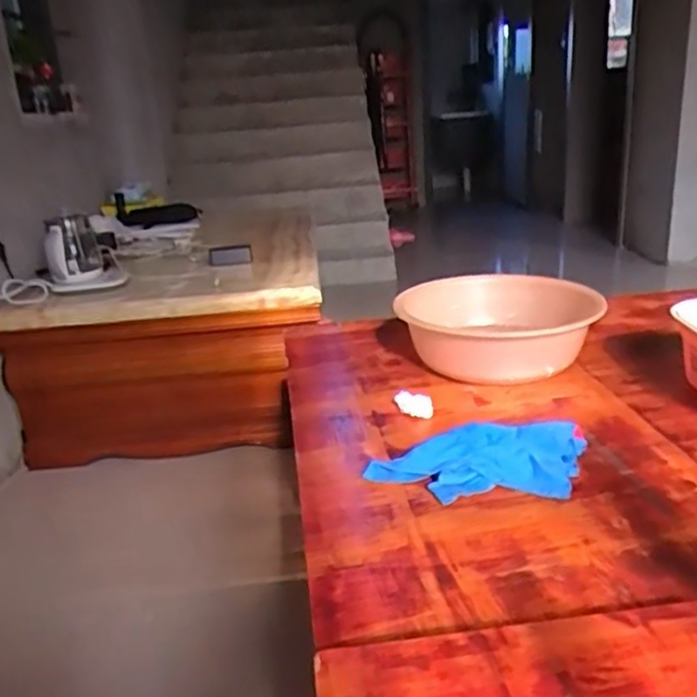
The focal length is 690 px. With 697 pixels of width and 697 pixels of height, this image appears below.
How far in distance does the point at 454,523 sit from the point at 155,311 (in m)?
1.283

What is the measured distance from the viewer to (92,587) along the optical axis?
75.55 inches

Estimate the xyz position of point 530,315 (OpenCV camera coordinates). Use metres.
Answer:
(0.318, -0.057, 1.198)

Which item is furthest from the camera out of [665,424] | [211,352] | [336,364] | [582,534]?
[211,352]

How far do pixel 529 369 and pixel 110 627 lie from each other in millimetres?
1507

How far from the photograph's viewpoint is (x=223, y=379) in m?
1.915

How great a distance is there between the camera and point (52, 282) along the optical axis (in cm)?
198.0

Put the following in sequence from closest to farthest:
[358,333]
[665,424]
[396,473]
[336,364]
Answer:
1. [396,473]
2. [665,424]
3. [336,364]
4. [358,333]

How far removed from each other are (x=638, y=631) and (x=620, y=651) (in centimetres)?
2.9

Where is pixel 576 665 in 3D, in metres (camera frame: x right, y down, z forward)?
(0.172, 0.240, 0.518)

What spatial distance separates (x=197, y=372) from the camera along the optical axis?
190.9cm

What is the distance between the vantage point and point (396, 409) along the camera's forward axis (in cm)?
100.7

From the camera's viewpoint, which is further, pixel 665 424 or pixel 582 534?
pixel 665 424

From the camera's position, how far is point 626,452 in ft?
2.786

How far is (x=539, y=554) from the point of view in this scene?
672 mm

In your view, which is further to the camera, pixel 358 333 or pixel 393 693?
pixel 358 333

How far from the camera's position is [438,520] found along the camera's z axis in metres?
0.742

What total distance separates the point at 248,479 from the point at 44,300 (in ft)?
2.453

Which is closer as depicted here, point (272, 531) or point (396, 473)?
point (396, 473)

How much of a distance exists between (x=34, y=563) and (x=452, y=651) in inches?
67.38

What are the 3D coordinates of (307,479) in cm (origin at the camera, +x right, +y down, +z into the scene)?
(-5.0, 15.8, 82.6)

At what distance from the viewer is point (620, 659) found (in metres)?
0.523

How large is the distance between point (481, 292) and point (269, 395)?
859mm
